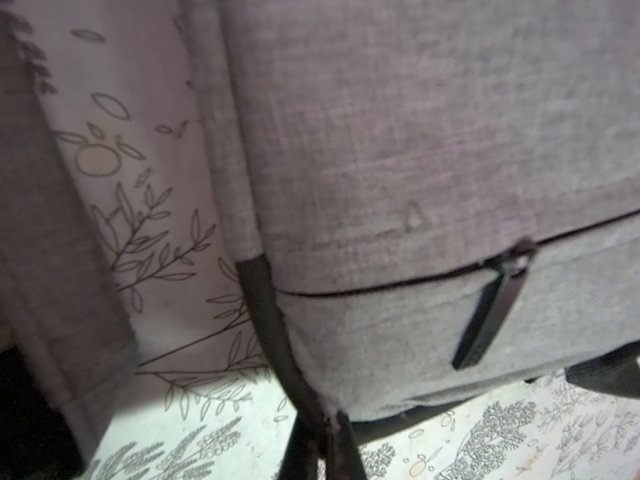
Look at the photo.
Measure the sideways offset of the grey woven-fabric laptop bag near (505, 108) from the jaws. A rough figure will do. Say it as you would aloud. right by three centimetres
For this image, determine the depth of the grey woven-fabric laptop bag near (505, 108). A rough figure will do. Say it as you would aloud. six centimetres
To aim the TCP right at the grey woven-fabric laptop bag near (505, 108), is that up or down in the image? up
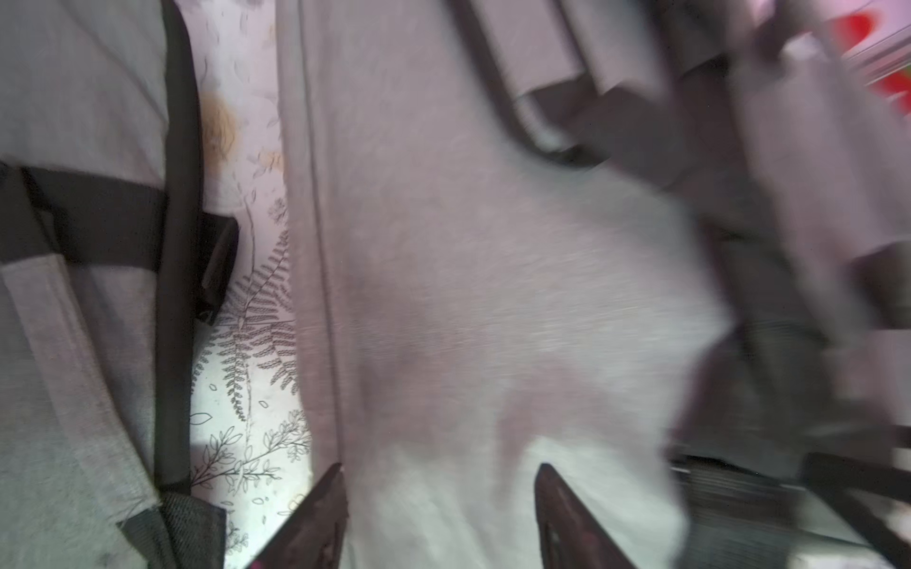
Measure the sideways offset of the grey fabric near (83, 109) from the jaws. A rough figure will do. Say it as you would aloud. left by sixteen centimetres
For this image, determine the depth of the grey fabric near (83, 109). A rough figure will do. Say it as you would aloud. fourteen centimetres
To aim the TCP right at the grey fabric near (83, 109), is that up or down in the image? up
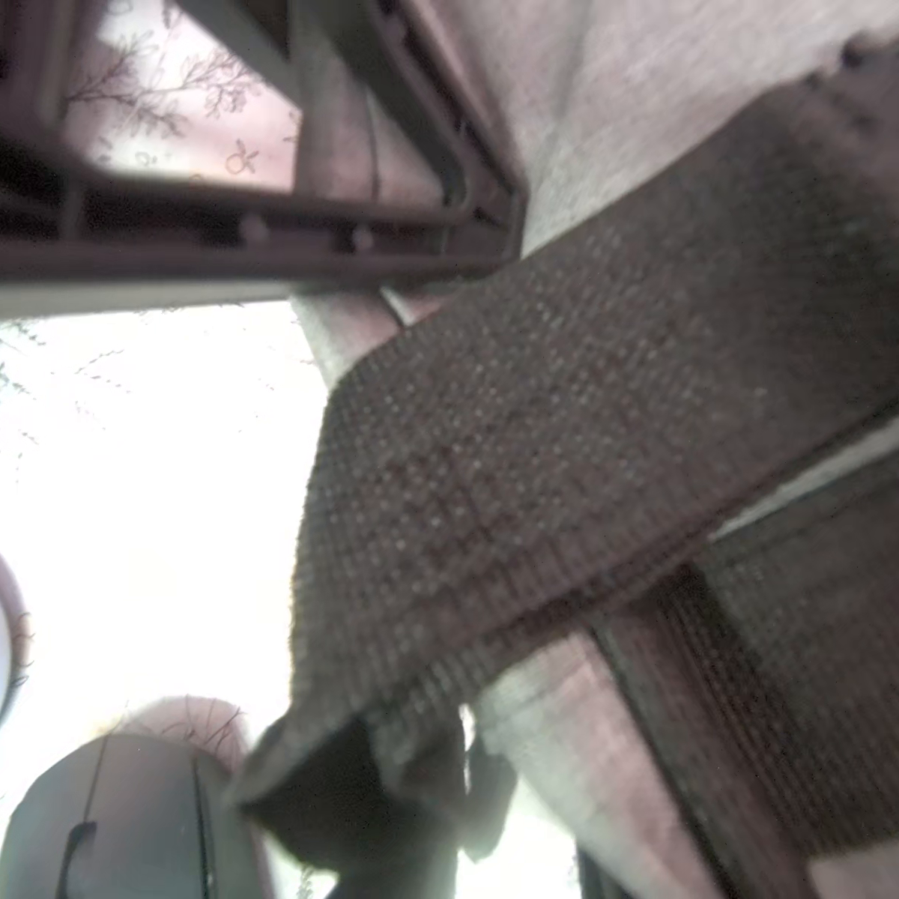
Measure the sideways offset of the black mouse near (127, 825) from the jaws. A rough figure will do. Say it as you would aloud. left by nine centimetres
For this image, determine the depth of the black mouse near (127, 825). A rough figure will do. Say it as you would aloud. eleven centimetres
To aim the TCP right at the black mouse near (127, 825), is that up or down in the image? down
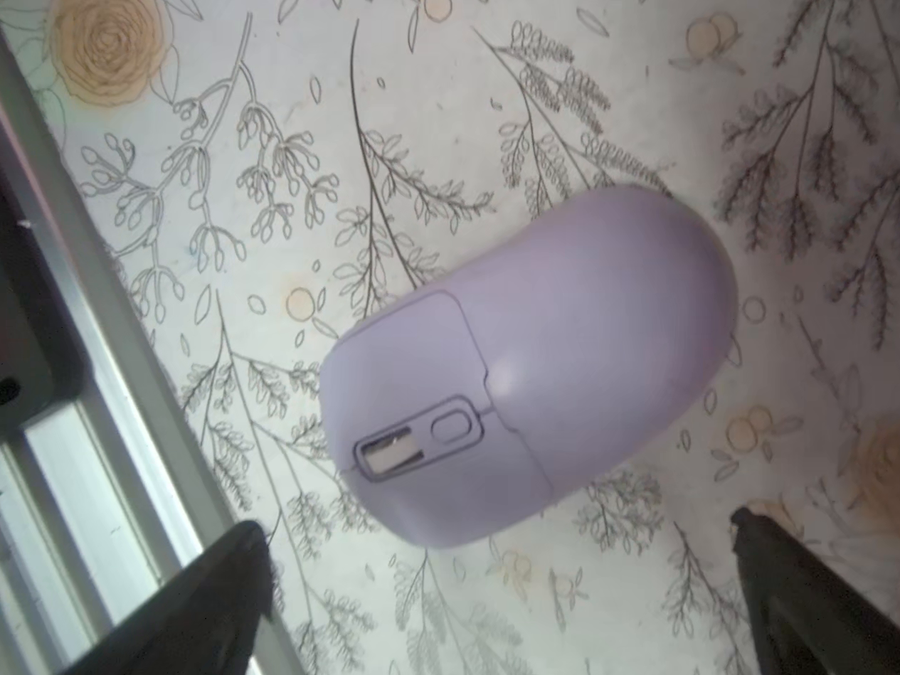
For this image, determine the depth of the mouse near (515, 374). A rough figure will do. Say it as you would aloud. ten centimetres
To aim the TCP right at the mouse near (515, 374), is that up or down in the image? up
